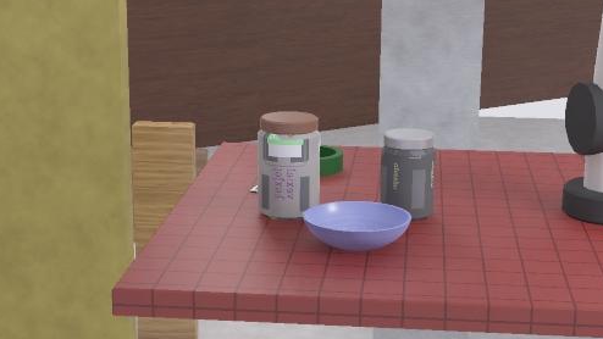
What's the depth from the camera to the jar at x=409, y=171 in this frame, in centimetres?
about 140cm
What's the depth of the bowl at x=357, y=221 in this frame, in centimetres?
about 138cm
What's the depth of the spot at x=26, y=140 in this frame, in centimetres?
about 257cm
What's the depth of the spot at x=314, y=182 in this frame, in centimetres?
about 142cm
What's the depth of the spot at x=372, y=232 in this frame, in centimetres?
about 128cm
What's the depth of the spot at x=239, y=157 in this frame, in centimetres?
about 173cm
